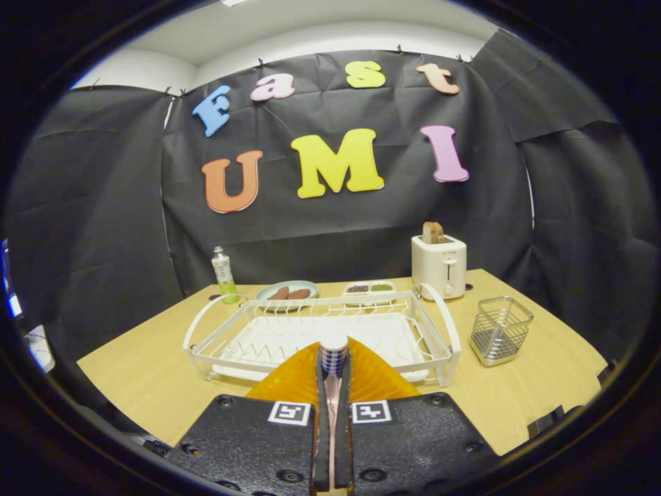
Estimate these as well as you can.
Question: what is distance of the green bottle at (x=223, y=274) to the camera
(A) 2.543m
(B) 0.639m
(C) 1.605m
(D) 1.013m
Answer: B

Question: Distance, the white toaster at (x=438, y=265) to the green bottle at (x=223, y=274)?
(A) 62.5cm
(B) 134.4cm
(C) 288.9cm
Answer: A

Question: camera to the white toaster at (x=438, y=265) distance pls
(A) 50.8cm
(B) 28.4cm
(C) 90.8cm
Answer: A

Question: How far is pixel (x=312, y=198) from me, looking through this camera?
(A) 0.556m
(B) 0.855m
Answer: B

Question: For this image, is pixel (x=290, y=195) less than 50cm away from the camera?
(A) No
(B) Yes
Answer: A

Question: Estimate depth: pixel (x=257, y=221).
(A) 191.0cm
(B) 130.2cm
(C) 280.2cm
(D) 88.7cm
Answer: D

